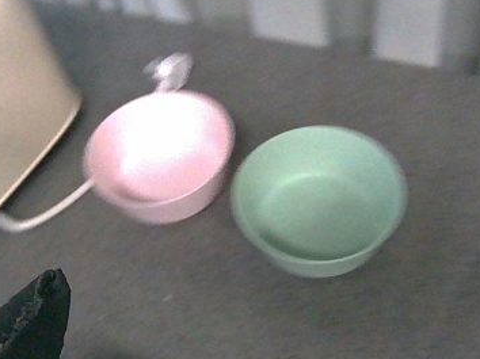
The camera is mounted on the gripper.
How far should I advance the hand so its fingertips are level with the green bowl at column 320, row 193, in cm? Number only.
27.9
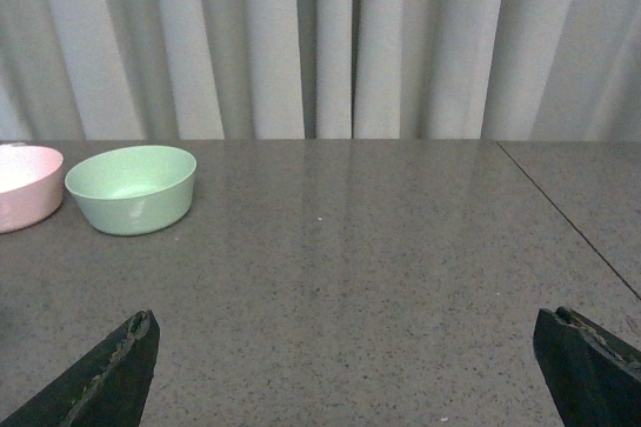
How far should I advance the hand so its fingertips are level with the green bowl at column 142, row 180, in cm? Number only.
36.9
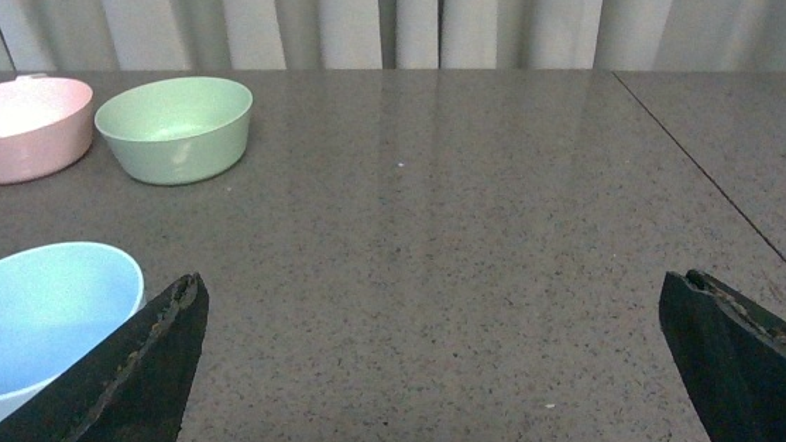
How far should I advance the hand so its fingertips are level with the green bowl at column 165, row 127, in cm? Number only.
35.8
